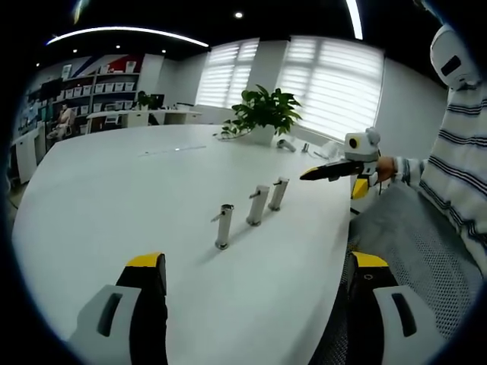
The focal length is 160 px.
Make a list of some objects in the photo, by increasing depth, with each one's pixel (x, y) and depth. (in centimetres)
green potted plant: [262, 113], 82.3 cm
white window blind: [337, 84], 184.3 cm
white desk: [132, 119], 193.1 cm
white window blind: [226, 73], 295.8 cm

